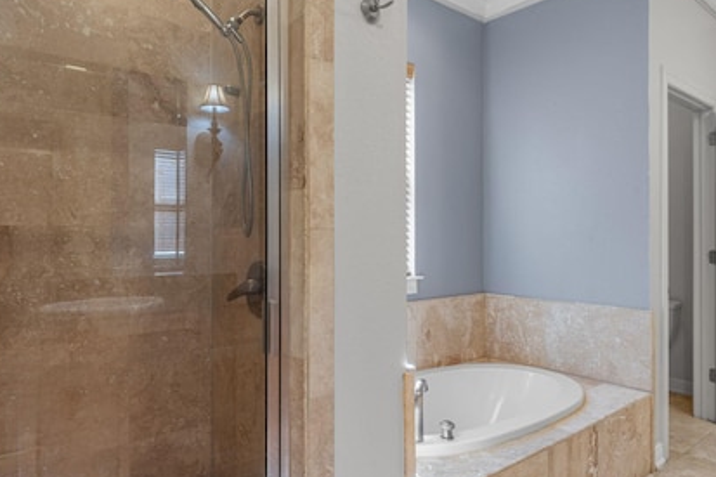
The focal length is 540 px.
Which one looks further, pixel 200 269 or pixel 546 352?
pixel 546 352

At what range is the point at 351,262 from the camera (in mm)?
1381

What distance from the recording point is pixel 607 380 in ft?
9.16

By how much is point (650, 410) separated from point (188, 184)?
2.43 metres

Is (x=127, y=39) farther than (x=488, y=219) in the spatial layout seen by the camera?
No

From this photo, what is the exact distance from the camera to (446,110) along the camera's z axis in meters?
3.16

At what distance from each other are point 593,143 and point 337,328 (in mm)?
2123

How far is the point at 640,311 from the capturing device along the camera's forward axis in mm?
2675

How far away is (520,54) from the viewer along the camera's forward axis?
10.4 feet

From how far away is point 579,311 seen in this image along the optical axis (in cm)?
291

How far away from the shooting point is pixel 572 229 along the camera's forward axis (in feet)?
9.68

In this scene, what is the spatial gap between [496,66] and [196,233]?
96.4 inches

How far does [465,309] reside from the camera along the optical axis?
3.24 m

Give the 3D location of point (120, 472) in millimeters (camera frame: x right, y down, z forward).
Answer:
(-713, 705, 1669)

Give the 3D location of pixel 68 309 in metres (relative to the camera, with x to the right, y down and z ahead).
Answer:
(-0.83, 0.20, 1.59)

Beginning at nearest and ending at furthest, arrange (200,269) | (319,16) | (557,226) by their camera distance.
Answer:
(319,16)
(200,269)
(557,226)

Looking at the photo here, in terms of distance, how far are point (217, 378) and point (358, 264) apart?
561mm

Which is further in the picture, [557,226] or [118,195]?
[557,226]

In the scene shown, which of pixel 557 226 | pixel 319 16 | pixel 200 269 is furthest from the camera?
pixel 557 226

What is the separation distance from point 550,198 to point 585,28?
0.93 meters

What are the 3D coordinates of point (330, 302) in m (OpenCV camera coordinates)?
(-0.07, 0.16, 1.34)

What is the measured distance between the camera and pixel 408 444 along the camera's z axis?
153 cm

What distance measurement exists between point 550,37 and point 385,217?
2181mm
